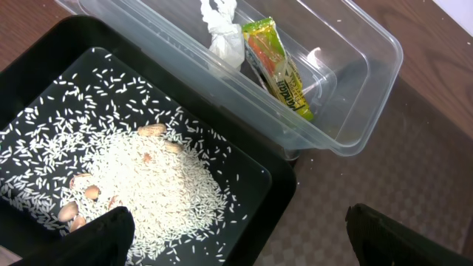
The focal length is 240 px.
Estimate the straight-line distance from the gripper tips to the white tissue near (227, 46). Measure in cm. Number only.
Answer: 20
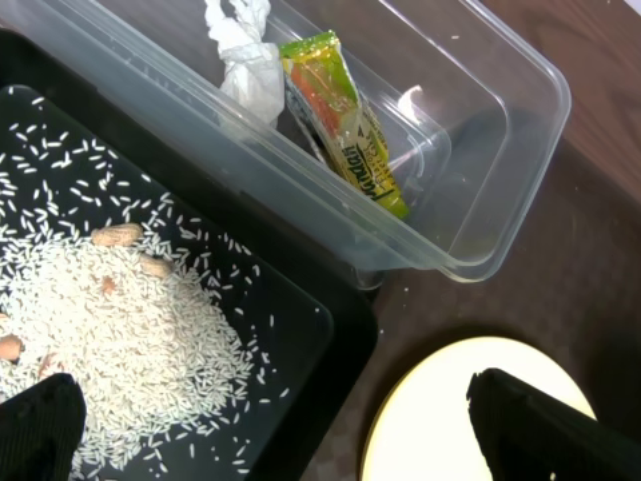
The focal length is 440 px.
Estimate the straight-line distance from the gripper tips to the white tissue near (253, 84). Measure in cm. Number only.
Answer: 20
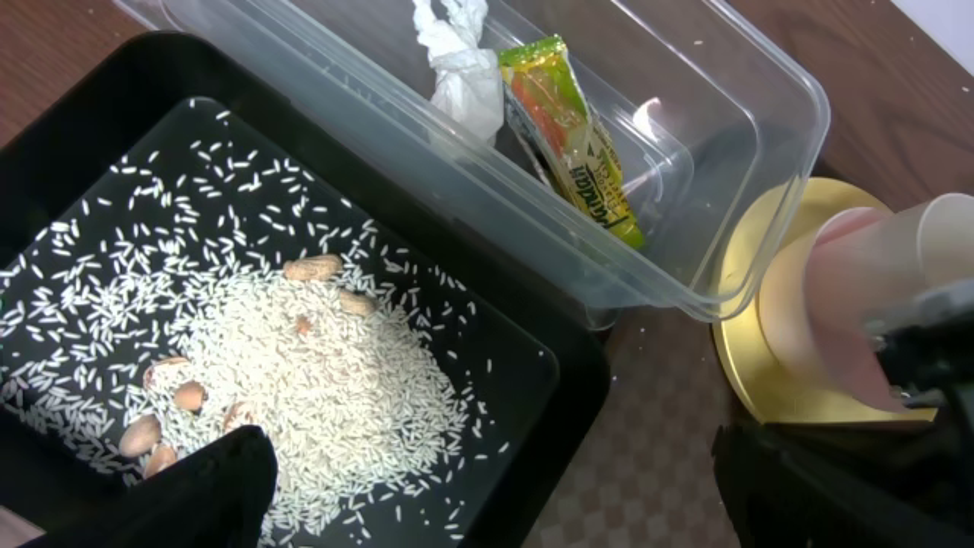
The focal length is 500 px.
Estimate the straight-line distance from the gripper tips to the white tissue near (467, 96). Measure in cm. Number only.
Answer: 20
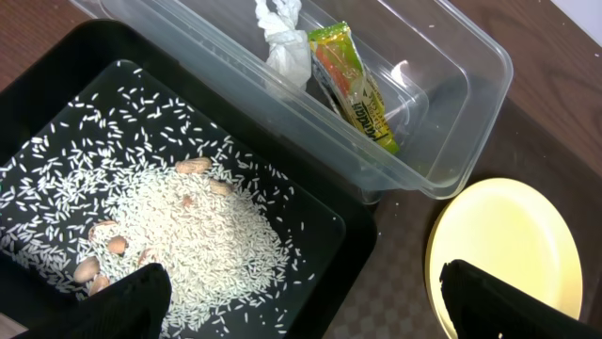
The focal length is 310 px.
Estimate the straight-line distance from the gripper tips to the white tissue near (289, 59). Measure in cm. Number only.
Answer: 20
